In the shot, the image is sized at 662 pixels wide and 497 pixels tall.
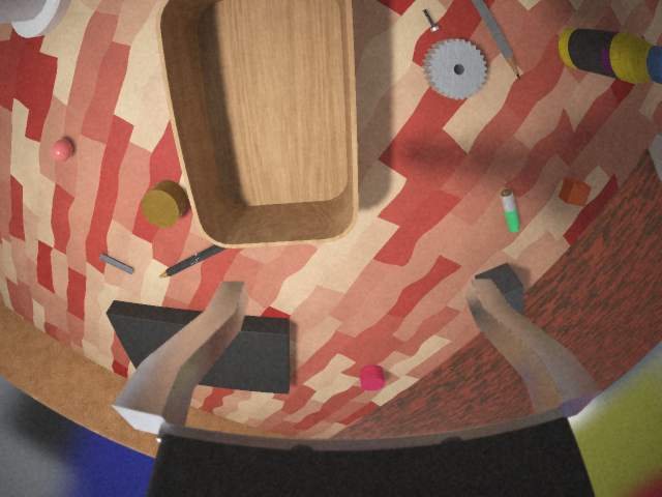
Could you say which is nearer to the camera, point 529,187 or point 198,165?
point 198,165

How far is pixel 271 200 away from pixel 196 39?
0.166 meters

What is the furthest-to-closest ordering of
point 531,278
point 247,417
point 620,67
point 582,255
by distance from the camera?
point 582,255 → point 247,417 → point 531,278 → point 620,67

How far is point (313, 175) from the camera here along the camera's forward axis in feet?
0.953

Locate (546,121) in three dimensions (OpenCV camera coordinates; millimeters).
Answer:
(220, -129, 258)

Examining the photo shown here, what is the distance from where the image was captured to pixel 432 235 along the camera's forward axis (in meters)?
0.334

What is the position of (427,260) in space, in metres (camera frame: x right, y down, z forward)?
(0.110, 0.013, 0.352)

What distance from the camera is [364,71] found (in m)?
0.240

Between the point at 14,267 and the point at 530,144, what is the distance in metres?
0.749

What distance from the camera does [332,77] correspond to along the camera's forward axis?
0.788 feet

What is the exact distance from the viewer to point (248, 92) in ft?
0.803

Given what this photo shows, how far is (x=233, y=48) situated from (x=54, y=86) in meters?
0.211

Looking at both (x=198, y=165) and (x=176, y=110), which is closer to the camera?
(x=176, y=110)

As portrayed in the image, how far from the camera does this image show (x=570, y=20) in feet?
0.637

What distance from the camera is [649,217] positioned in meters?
1.327

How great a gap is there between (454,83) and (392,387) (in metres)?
0.465

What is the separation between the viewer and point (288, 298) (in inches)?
14.96
